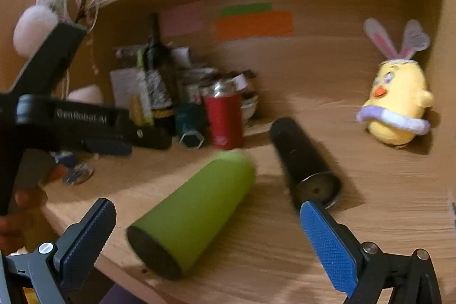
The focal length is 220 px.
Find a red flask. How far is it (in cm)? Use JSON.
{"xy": [224, 100], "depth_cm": 38.0}
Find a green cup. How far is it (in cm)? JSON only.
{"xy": [175, 233], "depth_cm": 16.8}
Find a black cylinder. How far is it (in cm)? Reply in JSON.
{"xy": [311, 180], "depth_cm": 21.6}
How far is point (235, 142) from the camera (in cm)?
41.4
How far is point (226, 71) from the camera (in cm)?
58.7
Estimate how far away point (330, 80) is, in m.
0.464
